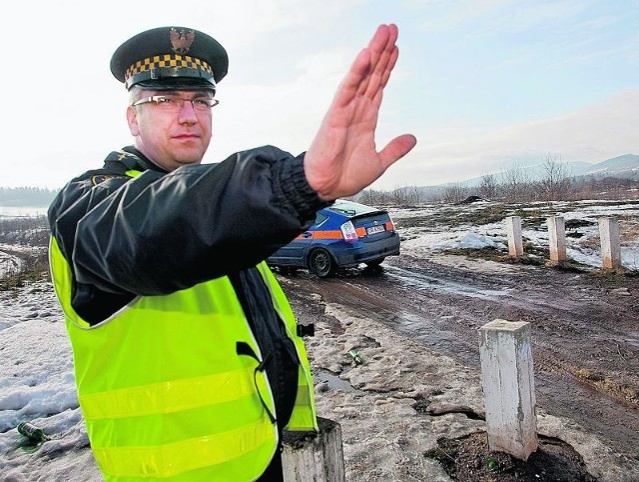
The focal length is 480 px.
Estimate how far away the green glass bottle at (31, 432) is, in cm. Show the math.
Edge pixels: (18, 425), (49, 439)
Actual size ≈ 27.4 cm
Size in the image = √((49 − 18)² + (439 − 425)²) = 34 px
Depth = focal length × actual size ÷ size in the image = 480 × 27.4 ÷ 34 = 386.8 cm
